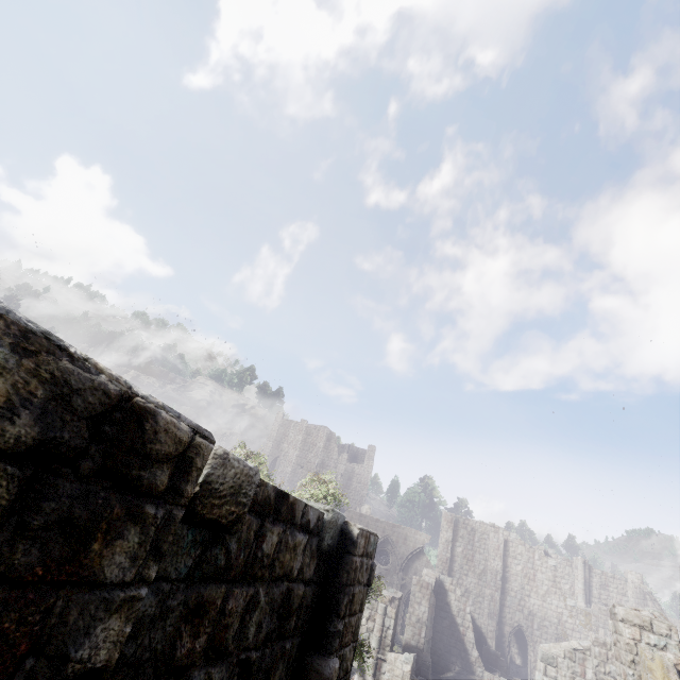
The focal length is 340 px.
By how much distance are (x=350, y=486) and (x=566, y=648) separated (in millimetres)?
46408

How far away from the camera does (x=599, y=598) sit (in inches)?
1497

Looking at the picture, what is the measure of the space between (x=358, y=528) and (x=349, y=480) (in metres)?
61.6

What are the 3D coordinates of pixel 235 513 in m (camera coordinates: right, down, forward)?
(-0.75, 1.25, 2.45)

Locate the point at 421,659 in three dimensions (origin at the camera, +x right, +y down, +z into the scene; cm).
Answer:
(519, 2038, 2170)

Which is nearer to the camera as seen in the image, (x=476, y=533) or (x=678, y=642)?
(x=678, y=642)

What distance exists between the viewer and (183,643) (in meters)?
2.16

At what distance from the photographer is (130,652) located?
1.81 m

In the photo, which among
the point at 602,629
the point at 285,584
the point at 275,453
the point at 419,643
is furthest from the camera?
the point at 275,453

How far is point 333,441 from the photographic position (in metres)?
65.0

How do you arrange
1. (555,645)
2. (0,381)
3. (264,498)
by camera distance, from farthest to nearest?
1. (555,645)
2. (264,498)
3. (0,381)

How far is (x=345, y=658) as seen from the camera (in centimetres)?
439

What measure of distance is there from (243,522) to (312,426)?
65.7 meters

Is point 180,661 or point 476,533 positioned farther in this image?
point 476,533

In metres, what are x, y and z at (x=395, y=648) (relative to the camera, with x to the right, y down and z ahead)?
(4.63, 25.65, 28.25)

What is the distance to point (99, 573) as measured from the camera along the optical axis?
4.25 feet

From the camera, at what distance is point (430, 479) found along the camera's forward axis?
79.1 metres

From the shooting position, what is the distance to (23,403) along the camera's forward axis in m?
1.05

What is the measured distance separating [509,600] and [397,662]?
71.0ft

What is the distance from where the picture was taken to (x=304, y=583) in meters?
3.76

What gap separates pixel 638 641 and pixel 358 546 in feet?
40.5

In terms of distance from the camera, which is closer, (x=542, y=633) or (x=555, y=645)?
(x=555, y=645)

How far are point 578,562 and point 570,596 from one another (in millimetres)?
3777
